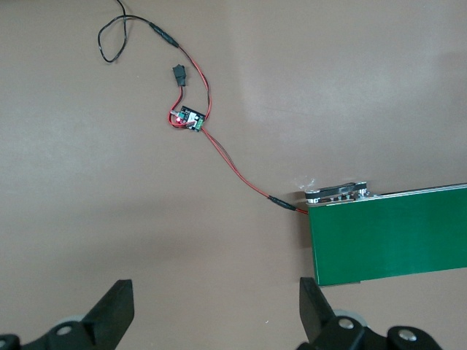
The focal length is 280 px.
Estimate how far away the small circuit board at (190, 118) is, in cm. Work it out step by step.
Actual size ≈ 5.0 cm
Edges: (178, 113), (202, 124)
Size in the image = √((202 − 178)² + (124 − 113)²) = 26 px
Depth = focal length × actual size ÷ size in the image = 280 × 5.0 ÷ 26 = 53.8 cm
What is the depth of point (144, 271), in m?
0.584
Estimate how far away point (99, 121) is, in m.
0.552
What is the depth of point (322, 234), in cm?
50.8
